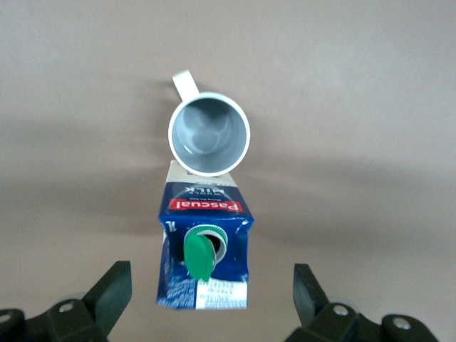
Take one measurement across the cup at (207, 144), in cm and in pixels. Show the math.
Real size ≈ 8.3 cm
Edge pixels: (205, 176), (213, 92)
Size in the image = sqrt((213 - 205)^2 + (176 - 92)^2) = 84 px
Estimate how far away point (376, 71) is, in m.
0.38
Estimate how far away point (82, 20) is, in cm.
31.3
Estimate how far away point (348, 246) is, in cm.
44.7
